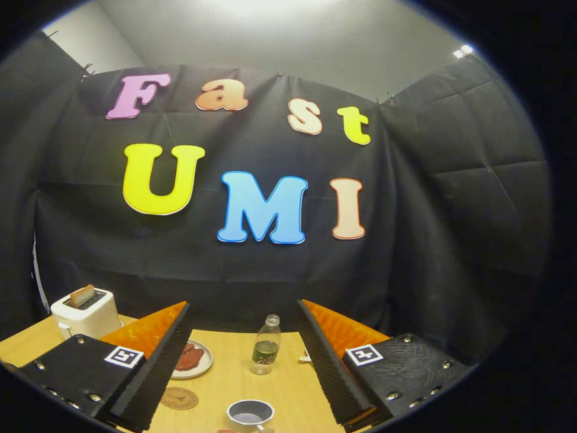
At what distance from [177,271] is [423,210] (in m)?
1.084

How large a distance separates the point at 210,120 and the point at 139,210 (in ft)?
1.692

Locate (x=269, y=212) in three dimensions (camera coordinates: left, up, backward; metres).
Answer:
(0.074, 0.016, -0.816)

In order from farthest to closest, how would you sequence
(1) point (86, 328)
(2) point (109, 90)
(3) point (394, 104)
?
(3) point (394, 104) > (2) point (109, 90) > (1) point (86, 328)

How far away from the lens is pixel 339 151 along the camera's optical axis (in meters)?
0.974

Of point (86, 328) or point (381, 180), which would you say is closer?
point (86, 328)

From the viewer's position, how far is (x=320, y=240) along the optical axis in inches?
34.57

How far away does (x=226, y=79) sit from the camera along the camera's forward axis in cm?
82.1

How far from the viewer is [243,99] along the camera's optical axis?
2.760ft

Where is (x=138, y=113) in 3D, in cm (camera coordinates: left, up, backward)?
(61.9, 53.4, -65.2)

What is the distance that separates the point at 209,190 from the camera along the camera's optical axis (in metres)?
0.749

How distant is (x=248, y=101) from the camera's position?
852 millimetres

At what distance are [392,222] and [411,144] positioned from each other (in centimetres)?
48.1

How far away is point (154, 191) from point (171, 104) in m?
0.480

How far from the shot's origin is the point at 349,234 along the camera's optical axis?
927 millimetres

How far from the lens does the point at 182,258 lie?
687 mm

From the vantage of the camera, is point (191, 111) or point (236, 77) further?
point (236, 77)

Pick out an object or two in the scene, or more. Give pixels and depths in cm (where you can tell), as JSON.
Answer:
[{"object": "round brown coaster", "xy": [180, 398]}, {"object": "small white cup", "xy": [250, 413]}, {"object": "wooden table", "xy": [234, 369], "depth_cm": 41.1}, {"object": "clear plastic bottle", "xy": [265, 345]}, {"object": "white toaster", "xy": [85, 312], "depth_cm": 28.3}, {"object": "white plate", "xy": [207, 363], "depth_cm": 40.7}]
